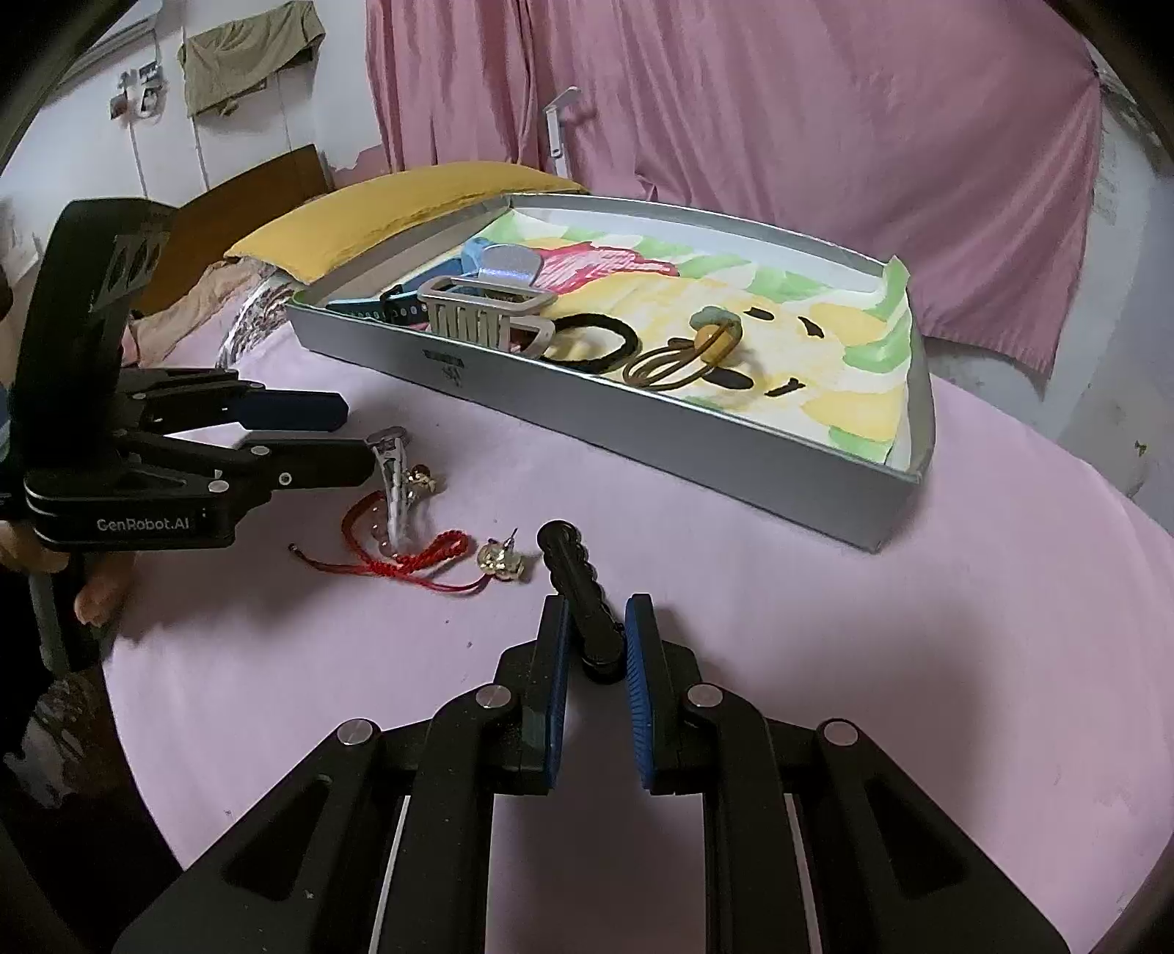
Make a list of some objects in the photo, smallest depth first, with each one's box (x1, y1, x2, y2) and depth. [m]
1. gray box: [288, 194, 935, 552], 0.125 m
2. red braided bracelet: [288, 490, 492, 594], 0.149 m
3. brown hair tie: [622, 306, 742, 391], 0.195 m
4. black hair tie: [541, 313, 641, 374], 0.210 m
5. yellow pillow: [225, 161, 586, 283], 0.489 m

